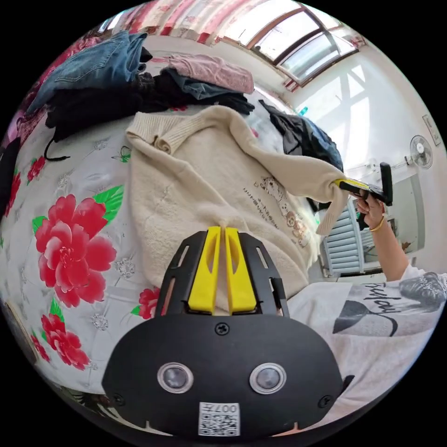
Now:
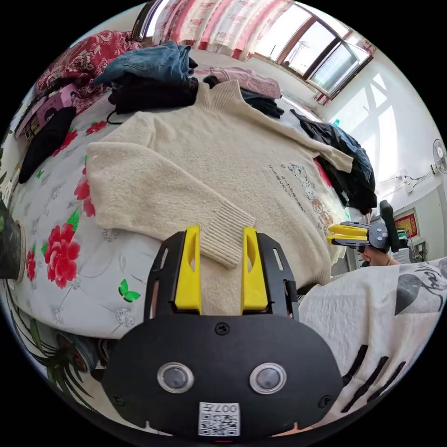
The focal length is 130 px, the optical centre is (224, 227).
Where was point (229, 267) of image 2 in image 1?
hidden
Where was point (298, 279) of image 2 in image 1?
hidden
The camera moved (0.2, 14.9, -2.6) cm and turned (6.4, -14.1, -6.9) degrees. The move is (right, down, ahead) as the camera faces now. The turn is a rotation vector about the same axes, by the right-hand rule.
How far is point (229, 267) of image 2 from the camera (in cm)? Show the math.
Match in image 1: hidden, so can't triangulate
Estimated depth ≈ 20.3 cm
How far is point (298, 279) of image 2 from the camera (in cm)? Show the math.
Match in image 1: hidden, so can't triangulate
Estimated depth ≈ 24.9 cm
